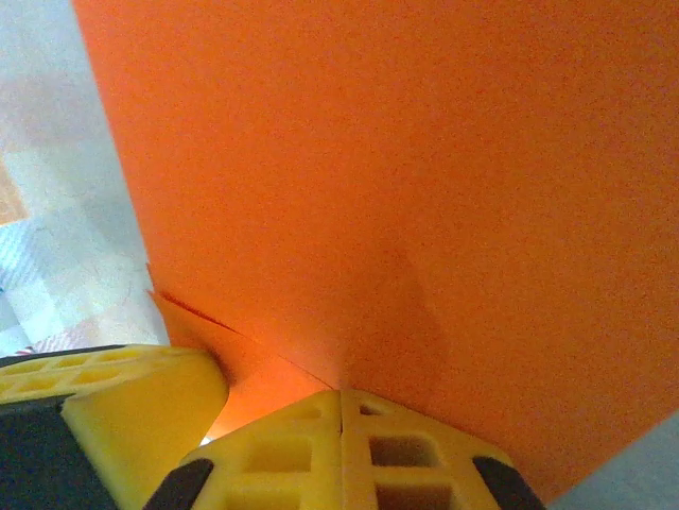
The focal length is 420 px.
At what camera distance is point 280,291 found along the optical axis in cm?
9.1

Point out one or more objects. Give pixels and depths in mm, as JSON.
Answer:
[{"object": "paper", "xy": [402, 160], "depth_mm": 58}]

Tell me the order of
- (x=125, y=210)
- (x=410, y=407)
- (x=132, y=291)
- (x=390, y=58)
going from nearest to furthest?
(x=390, y=58) < (x=410, y=407) < (x=125, y=210) < (x=132, y=291)

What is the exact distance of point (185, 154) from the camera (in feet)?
0.308

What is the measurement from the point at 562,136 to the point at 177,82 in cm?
7.4

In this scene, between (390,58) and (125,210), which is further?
(125,210)

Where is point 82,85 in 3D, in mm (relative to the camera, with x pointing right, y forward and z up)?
(-73, 120, 50)

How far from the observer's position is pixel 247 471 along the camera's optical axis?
0.205ft

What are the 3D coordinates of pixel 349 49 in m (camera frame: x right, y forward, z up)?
(0.002, 0.057, 0.028)

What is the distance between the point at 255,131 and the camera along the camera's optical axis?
0.076 metres

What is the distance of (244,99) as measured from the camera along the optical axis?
7.4cm

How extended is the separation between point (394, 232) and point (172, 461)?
0.080m

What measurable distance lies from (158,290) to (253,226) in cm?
5.7

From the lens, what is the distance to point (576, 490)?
6.1 centimetres

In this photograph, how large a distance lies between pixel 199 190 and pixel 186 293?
35 millimetres

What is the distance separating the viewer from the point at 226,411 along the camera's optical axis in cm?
13.8

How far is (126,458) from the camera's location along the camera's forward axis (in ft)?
0.298

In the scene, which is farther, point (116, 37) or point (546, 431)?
point (116, 37)
